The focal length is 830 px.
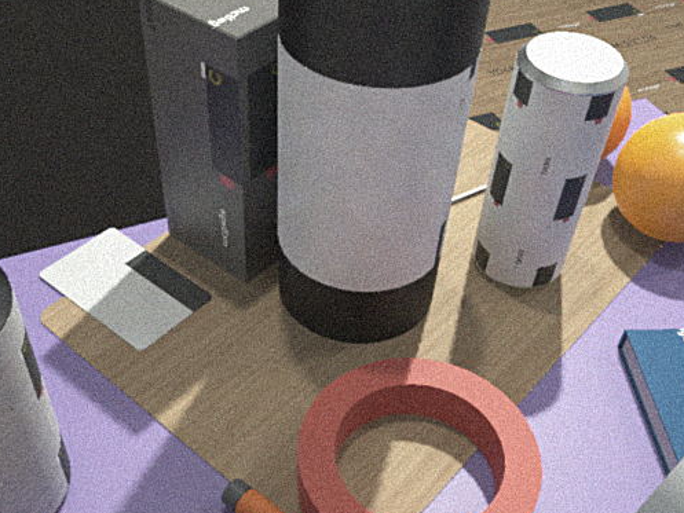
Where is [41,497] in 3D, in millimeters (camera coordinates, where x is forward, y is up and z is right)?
(339, -101, -126)

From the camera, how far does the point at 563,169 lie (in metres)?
0.414

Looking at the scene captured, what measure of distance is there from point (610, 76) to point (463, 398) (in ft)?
0.536

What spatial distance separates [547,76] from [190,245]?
0.219 meters

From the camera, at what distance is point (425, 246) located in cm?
40.7

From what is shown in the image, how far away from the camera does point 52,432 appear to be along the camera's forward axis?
338mm

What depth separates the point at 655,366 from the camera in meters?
0.421

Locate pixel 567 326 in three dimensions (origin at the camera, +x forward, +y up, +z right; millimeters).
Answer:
(457, -39, 124)

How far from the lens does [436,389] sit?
0.391m

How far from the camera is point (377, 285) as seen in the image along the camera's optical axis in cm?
41.0

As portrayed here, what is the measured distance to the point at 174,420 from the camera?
0.397m

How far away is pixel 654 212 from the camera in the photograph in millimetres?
479
